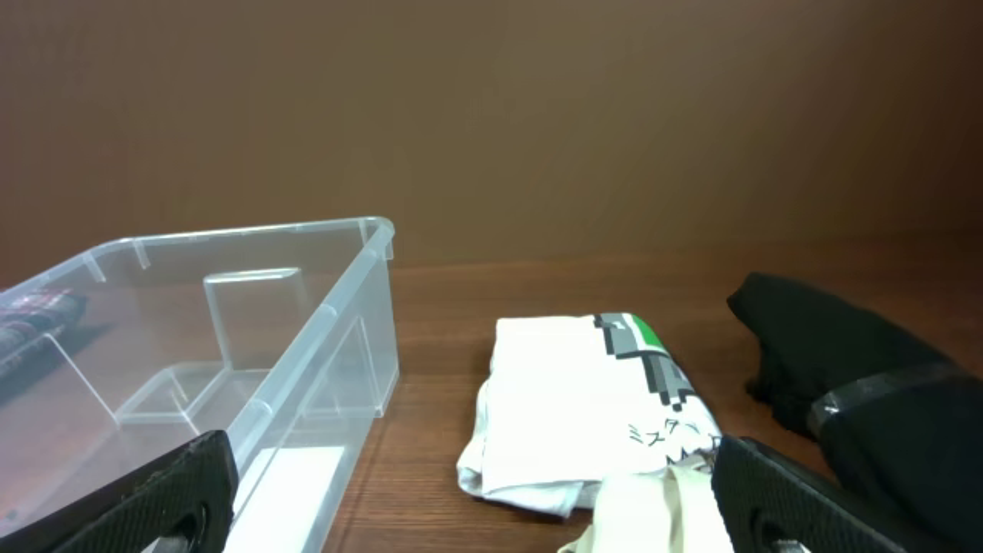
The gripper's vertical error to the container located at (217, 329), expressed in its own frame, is 16.5 cm down.
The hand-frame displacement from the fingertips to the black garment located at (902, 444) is 20.0 cm to the right, 10.3 cm down and 11.3 cm forward.
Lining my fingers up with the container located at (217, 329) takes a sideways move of 25.2 cm to the left.
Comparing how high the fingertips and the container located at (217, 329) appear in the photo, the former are lower.
